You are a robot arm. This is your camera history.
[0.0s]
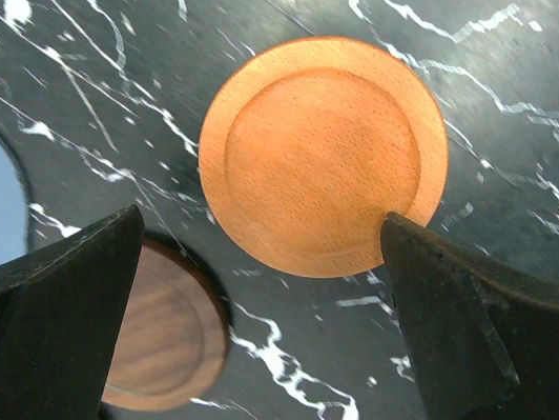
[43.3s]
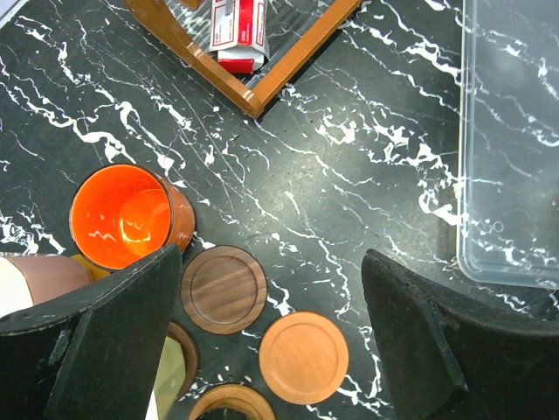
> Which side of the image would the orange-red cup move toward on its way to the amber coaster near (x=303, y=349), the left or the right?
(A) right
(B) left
(A) right
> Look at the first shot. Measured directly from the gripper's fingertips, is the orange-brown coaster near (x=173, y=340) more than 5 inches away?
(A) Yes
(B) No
(B) No
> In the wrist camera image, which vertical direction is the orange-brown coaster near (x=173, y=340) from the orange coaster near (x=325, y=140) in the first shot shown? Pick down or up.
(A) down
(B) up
(A) down
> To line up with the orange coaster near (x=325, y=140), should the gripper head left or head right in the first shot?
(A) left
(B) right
(B) right
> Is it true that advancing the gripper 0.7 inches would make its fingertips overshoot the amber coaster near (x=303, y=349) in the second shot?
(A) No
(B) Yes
(A) No
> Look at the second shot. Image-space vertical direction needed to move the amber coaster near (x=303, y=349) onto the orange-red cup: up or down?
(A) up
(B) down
(A) up
